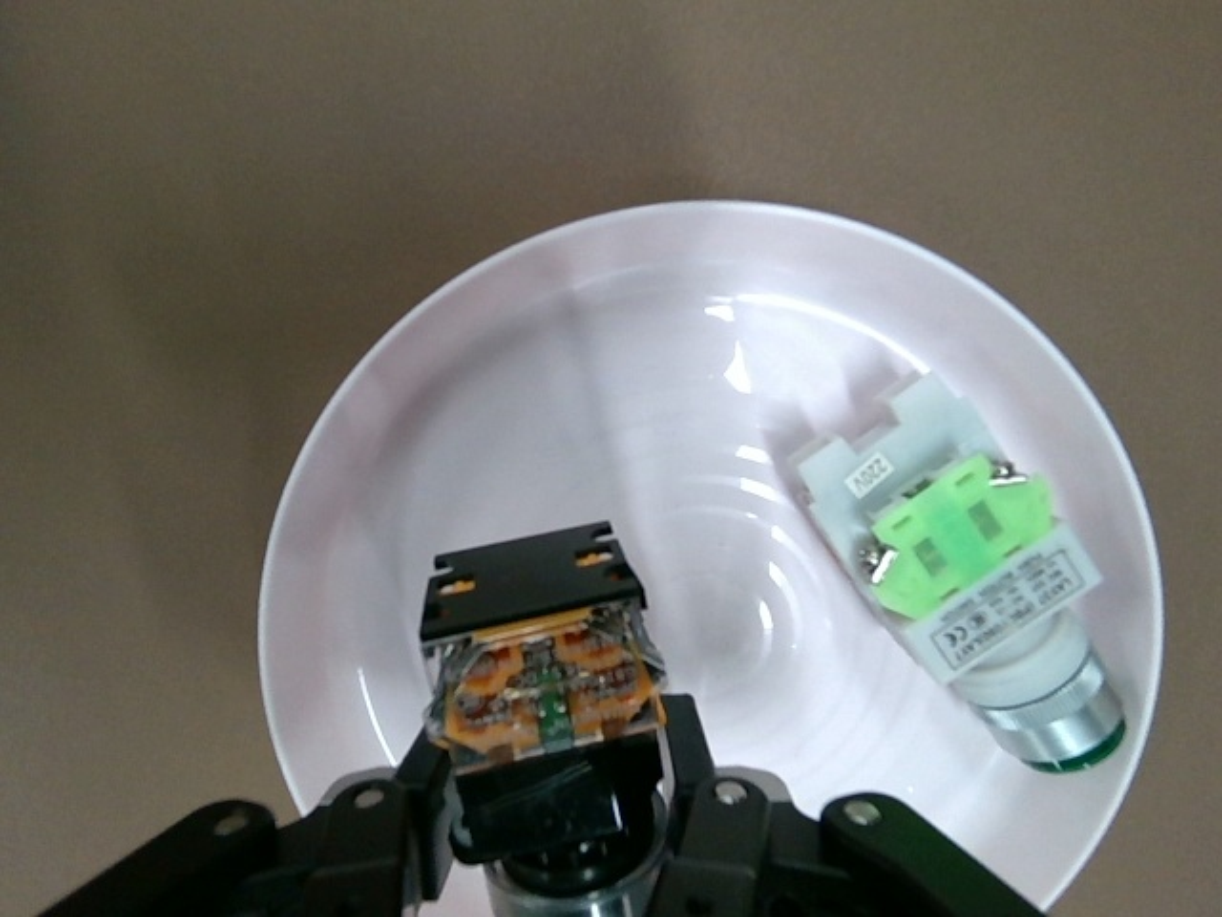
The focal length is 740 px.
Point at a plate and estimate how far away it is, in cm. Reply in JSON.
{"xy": [631, 367], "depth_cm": 15.7}
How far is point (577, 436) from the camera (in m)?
0.159
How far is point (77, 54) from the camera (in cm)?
15.0
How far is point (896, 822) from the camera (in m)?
0.105
